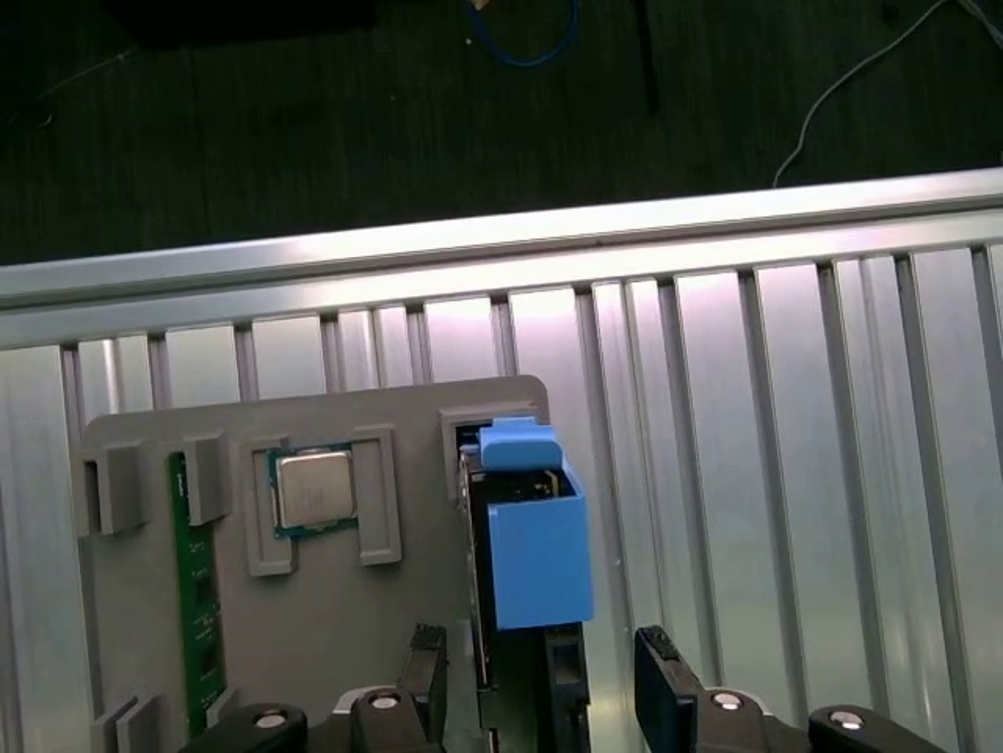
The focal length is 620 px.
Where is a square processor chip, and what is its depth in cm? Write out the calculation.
Pixel: (315, 488)
Opposite edges: (308, 447), (316, 530)
Apparent span = √((316 - 308)² + (530 - 447)²) = 83 px
Real span ≈ 3.6 cm
Distance = focal length · real span / apparent span = 620 · 3.6 / 83 = 26.9 cm
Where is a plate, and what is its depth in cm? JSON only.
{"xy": [315, 629], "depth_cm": 27.3}
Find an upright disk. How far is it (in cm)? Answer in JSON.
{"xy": [533, 549], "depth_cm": 12.8}
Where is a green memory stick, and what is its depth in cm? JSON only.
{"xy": [196, 582], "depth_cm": 25.5}
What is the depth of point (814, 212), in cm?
29.6
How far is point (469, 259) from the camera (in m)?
0.29
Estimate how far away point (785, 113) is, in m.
1.18
